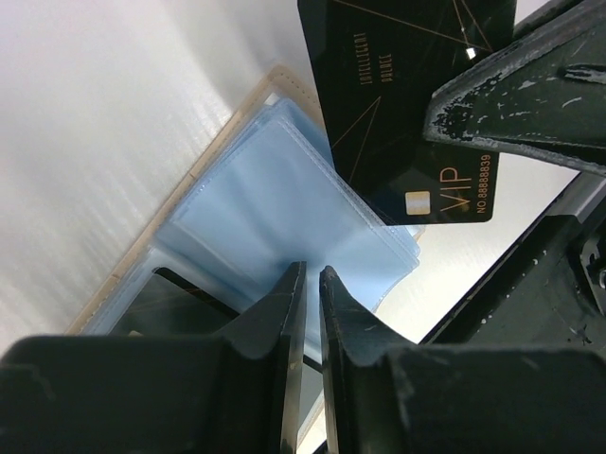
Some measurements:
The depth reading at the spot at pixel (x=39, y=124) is 11.5cm.
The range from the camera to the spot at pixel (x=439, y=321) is 20.1cm.
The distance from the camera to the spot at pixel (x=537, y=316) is 23.0cm.
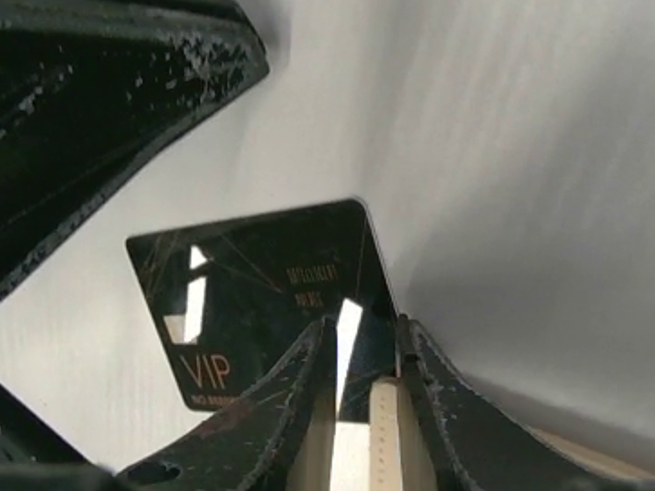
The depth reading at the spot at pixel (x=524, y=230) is 12.4cm.
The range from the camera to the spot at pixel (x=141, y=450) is 23.6cm.
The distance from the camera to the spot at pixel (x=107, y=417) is 24.3cm.
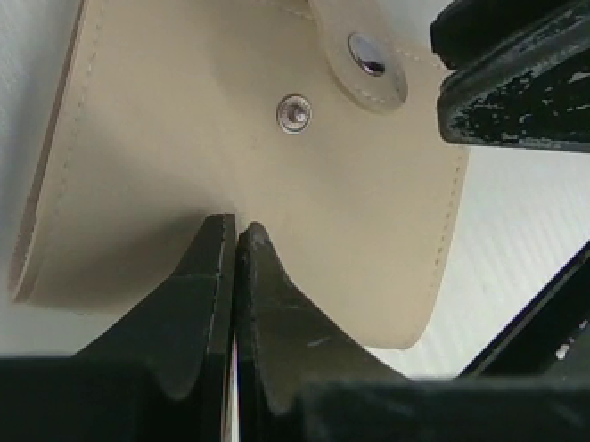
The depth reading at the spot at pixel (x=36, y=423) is 3.2cm.
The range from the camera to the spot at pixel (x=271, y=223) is 15.5cm.
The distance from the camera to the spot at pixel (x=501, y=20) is 13.4cm.
